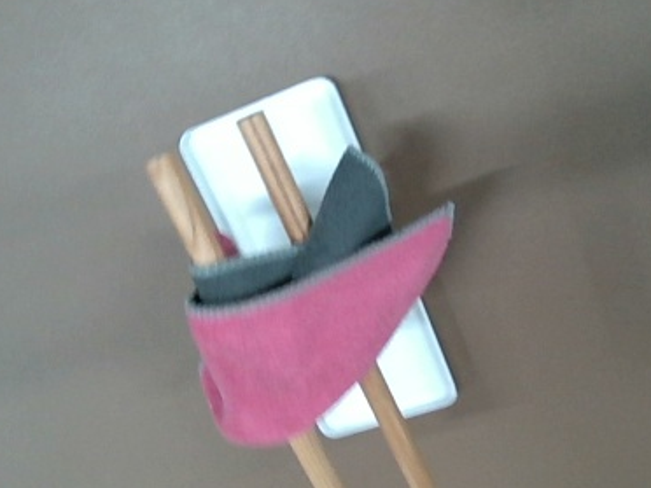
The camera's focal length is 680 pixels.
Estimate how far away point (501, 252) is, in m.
0.446
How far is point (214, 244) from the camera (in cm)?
32.8
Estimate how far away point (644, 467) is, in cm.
50.4
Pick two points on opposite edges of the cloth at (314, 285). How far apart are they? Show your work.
Real span ~ 13.8 cm
Opposite edges: (206, 394), (389, 211)
Apparent span = sqrt((389 - 206)**2 + (394 - 211)**2) = 259 px
